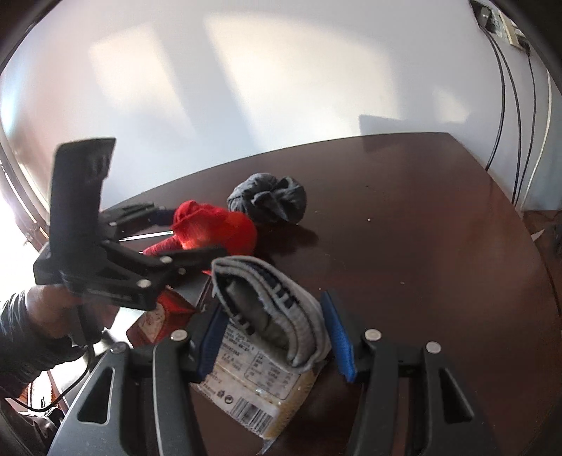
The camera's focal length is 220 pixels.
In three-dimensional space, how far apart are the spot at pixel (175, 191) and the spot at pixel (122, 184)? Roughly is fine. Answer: Between the spot at pixel (175, 191) and the spot at pixel (122, 184), the distance is 32 centimeters.
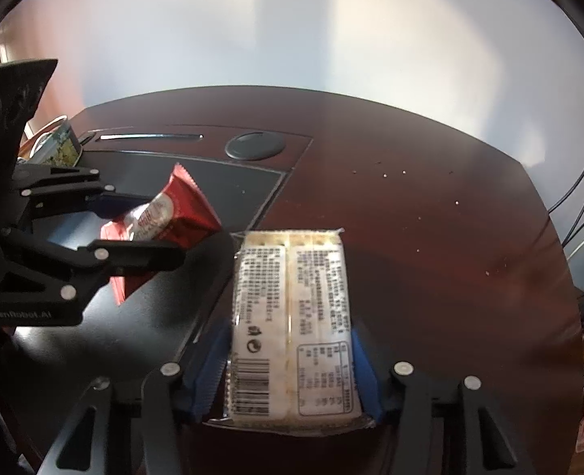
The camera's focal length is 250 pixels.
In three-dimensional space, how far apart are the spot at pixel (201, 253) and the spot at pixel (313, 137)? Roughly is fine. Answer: Between the spot at pixel (201, 253) and the spot at pixel (313, 137), the distance is 23 centimeters.
